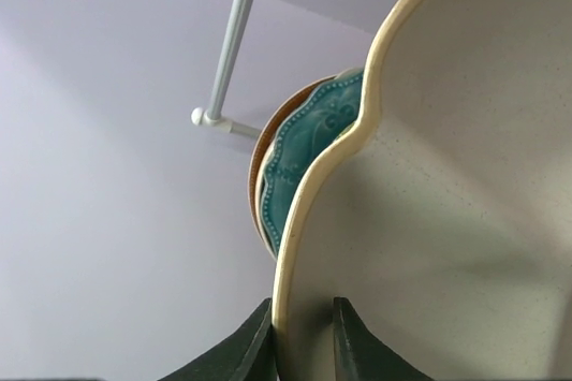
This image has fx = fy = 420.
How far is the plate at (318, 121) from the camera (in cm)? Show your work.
Actual size: about 13.6 cm
Opposite edges: (261, 219), (348, 71)
Size in pixels = sqrt((348 - 261)^2 + (219 - 71)^2) = 172 px
Depth = focal length * actual size / size in pixels = 420 * 13.6 / 172 = 33.2 cm
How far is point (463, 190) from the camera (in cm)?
15.9
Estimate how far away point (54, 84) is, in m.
0.696
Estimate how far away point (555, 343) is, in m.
0.179
